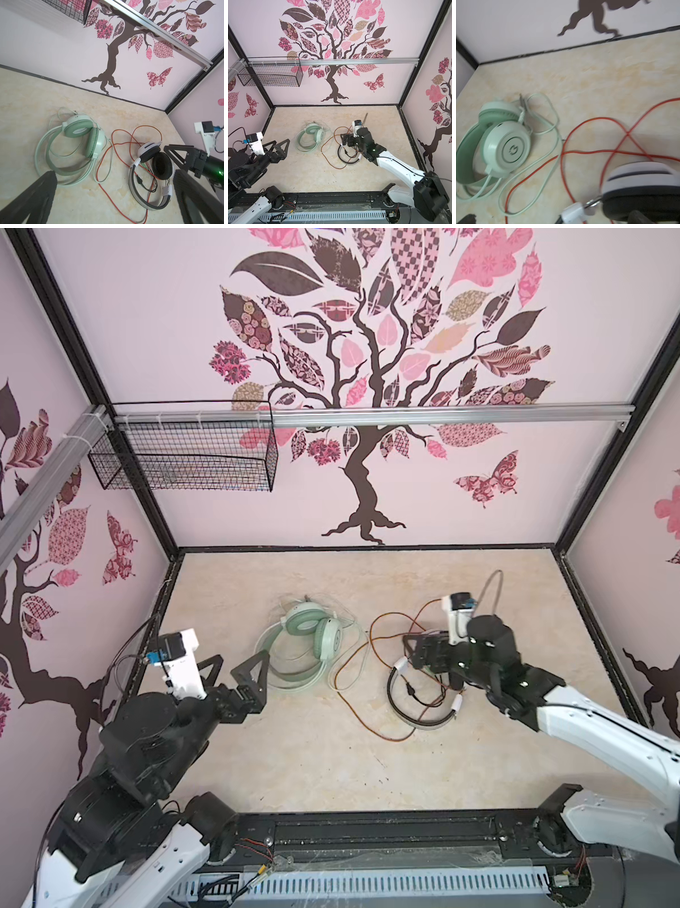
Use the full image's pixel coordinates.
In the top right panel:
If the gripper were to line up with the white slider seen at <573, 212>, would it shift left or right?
Right.
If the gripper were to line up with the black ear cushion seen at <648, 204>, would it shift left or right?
Right.
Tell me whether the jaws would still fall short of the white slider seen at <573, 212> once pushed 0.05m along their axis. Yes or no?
Yes.
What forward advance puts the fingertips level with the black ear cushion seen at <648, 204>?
Around 40mm.
